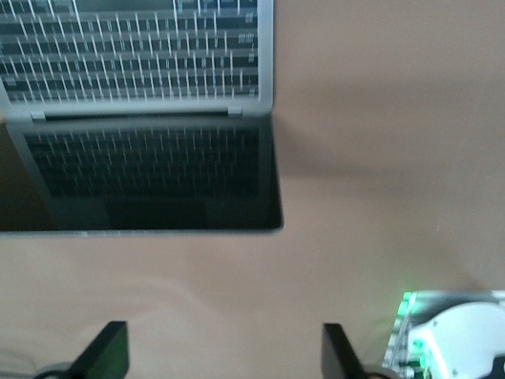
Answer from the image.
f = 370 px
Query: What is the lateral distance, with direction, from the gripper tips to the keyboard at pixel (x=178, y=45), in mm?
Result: 61 millimetres left.
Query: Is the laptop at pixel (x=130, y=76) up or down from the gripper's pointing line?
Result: Up.
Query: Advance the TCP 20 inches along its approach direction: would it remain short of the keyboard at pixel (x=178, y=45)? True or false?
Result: False.
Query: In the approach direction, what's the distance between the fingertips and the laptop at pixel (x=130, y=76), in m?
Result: 0.244 metres.
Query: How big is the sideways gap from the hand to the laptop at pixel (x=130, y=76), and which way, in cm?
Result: 11.5 centimetres left.
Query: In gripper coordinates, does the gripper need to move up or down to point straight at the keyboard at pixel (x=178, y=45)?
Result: Up.
